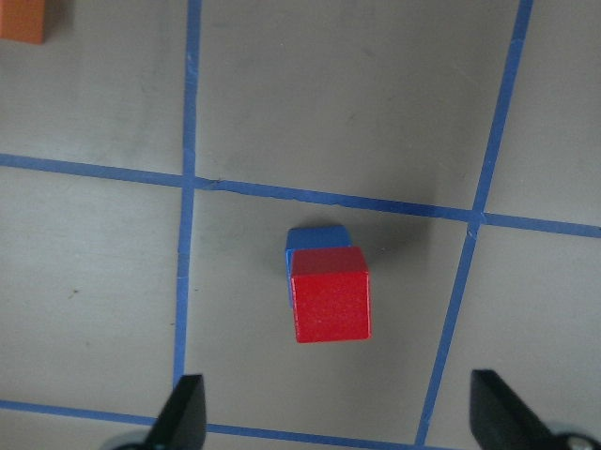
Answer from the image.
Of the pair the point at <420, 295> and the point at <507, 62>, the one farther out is the point at <420, 295>.
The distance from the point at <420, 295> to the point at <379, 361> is 7.4 cm.
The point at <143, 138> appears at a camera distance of 34.4 cm.
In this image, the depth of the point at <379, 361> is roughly 40.1 cm.
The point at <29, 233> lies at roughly 36.7 cm from the camera.
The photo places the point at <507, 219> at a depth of 36.2 cm.
